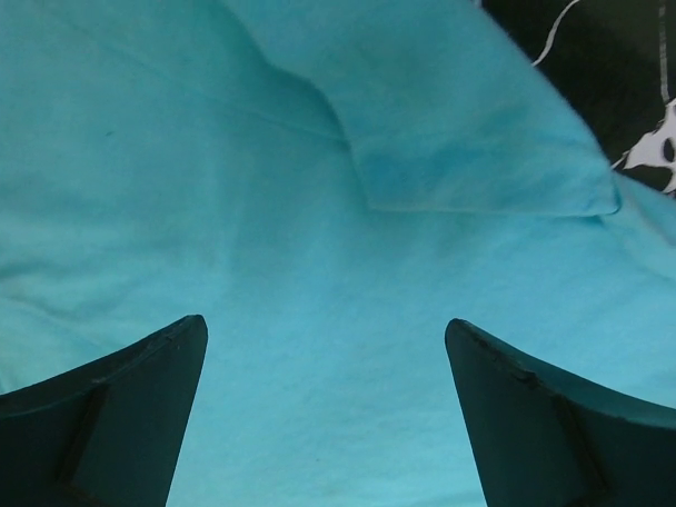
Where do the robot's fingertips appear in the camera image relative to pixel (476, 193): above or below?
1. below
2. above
1
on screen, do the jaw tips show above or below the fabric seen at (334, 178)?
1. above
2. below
2
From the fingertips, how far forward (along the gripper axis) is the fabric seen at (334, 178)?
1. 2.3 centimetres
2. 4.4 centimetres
2
